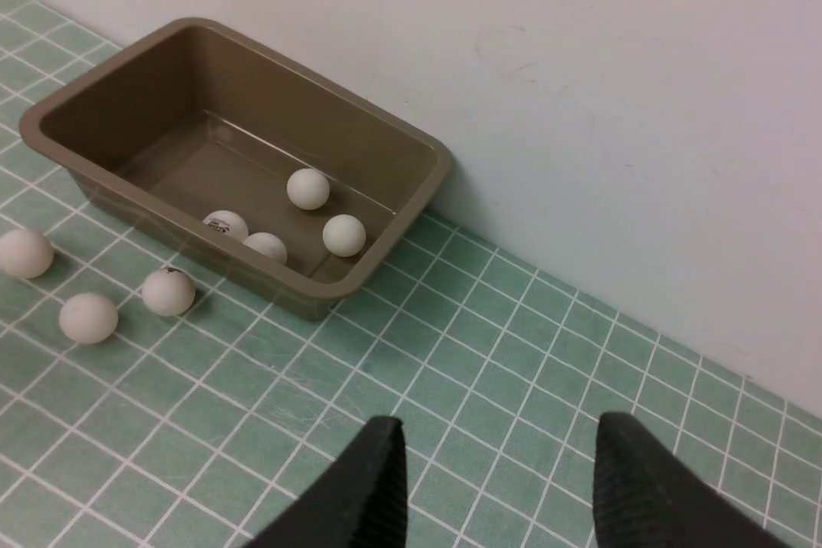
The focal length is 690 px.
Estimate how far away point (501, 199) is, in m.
0.69
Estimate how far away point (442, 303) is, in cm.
66.9
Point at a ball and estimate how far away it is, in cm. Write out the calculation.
Position in the image: (23, 248)
Opposite edges: (18, 277), (28, 229)
Apparent size = sqrt((28 - 18)**2 + (277 - 229)**2) = 49 px
Real size ~ 3.8 cm
Distance = focal length * real size / apparent size = 690 * 3.8 / 49 = 53.5 cm
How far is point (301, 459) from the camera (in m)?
0.54
